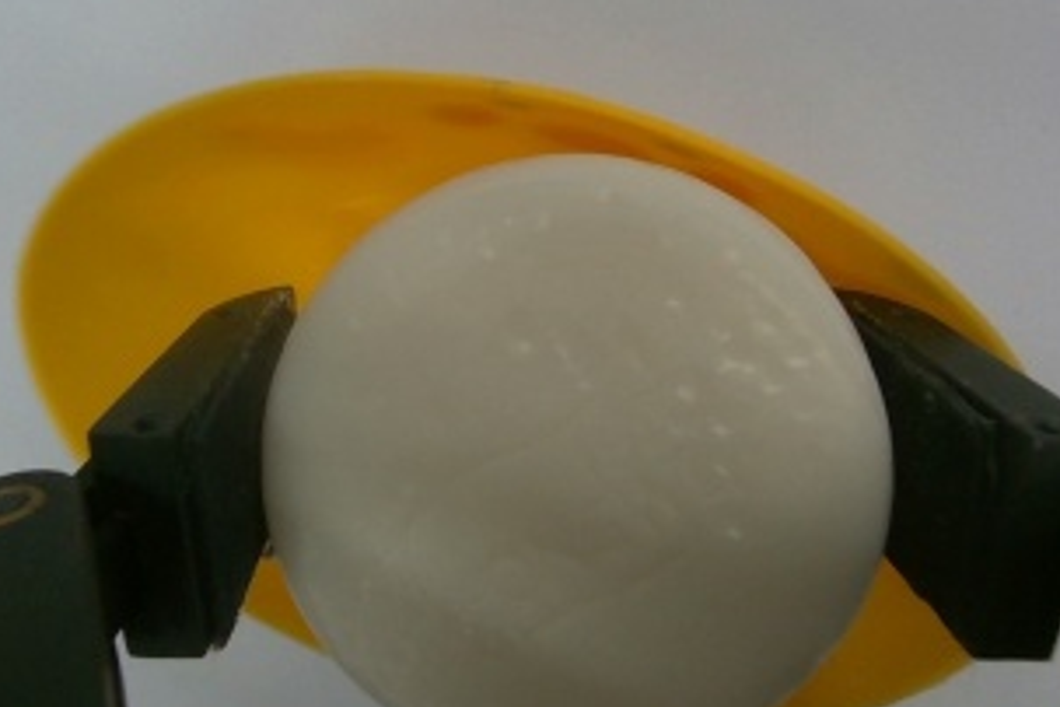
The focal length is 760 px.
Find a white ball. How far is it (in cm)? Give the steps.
Position in the image: (582, 463)
Edge pixels: (267, 437), (886, 437)
Span in the image = 886 − 267 = 619 px
Physical span ≈ 6.3 cm
Depth = focal length × physical span ÷ span in the image = 760 × 6.3 ÷ 619 = 7.7 cm
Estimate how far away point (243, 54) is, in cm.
14.6
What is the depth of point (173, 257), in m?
0.102
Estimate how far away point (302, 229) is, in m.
0.097
